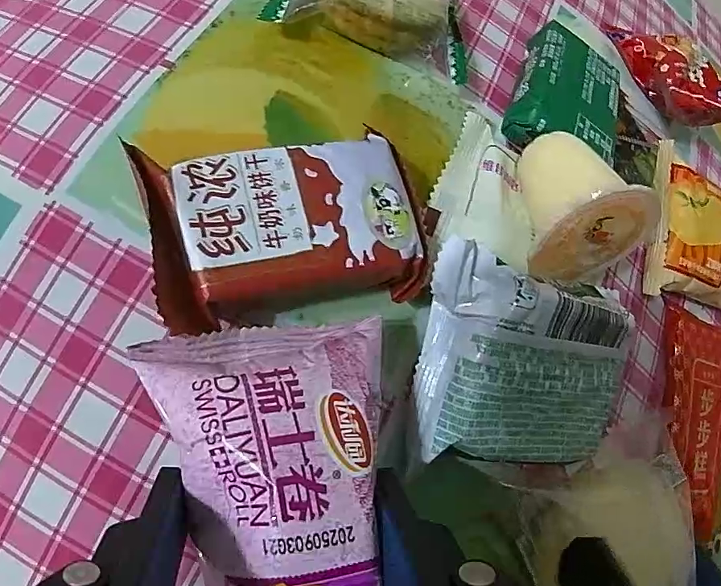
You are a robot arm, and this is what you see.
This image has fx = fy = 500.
**Question:** Measure how far the spot at (29, 118) and the spot at (456, 420) are from each other. Report lengths in millimetres.
**Answer:** 158 mm

**Question:** Is the distance from the camera to the spot at (456, 420) smaller than the distance from the camera to the spot at (492, 484)?
**Answer:** yep

**Question:** Is it more than 200 mm from the camera to the spot at (269, 125)?
**Answer:** nope

**Question:** Give the depth of the spot at (104, 95) relative to the camera. Report lengths in millimetres.
**Answer:** 137 mm

**Question:** From the camera, how far is the spot at (315, 202) in millimetres?
**Answer:** 125 mm

**Question:** What's the camera depth reading for the spot at (29, 118) in millimetres?
**Answer:** 127 mm

**Question:** Report the point-to-point distance between the spot at (269, 125) and the spot at (203, 328). Report lengths in millimetres.
**Answer:** 76 mm

